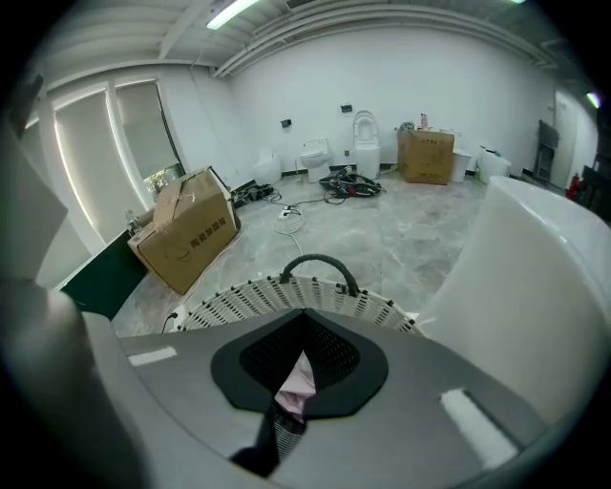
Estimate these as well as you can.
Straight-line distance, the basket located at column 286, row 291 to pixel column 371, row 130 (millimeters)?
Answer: About 2428 mm
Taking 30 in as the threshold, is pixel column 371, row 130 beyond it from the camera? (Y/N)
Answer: Y
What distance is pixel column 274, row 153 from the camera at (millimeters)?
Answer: About 2451 mm
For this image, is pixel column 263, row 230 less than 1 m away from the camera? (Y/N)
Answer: N
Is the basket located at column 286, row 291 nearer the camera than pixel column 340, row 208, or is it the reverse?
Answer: The basket located at column 286, row 291
